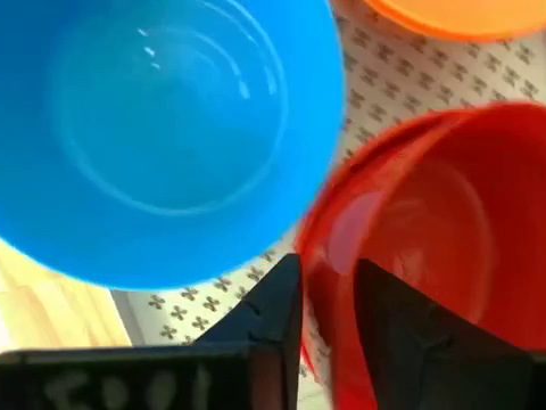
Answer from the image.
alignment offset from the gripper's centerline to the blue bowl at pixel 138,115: left: 7.5 cm, up: 4.0 cm
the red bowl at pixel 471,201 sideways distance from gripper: right: 6.3 cm
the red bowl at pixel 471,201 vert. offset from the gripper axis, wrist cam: up: 0.5 cm
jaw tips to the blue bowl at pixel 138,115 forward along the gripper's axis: 5.4 cm
